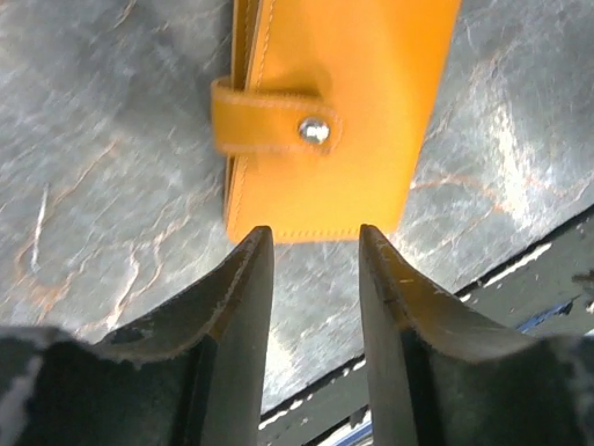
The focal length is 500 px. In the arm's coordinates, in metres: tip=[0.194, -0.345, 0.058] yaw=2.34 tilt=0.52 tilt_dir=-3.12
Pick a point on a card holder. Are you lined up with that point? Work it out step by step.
Card holder: pixel (344, 12)
Going straight down, the gripper lands at: (279, 183)
Offset right in the picture ≈ 0.022 m
Offset up in the picture ≈ 0.058 m
Picture right, in the arm's axes = (cos(yaw), sin(yaw)) = (cos(2.34), sin(2.34)) = (-0.696, 0.718)
Picture up, in the arm's axes = (-sin(yaw), cos(yaw)) = (-0.718, -0.696)
Move = offset right * picture right + offset up * picture up = 0.022 * (-0.696, 0.718) + 0.058 * (-0.718, -0.696) = (-0.057, -0.025) m
New position = tip + move = (0.194, -0.345) + (-0.057, -0.025) = (0.137, -0.370) m
Distance to move = sqrt((-0.057)^2 + (-0.025)^2) = 0.062 m
Lined up (within 0.02 m)? 0.062 >= 0.02, so no
